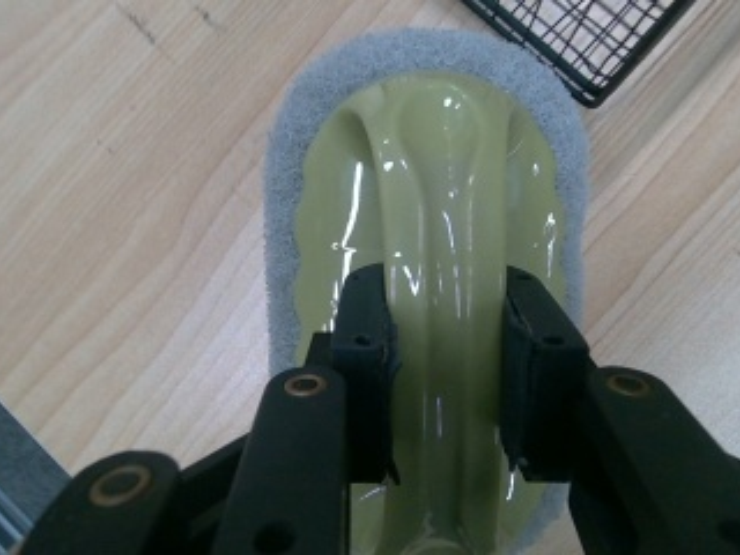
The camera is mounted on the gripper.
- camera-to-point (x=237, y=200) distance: 19cm
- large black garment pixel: not found
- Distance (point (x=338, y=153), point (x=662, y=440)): 8cm
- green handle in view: 1
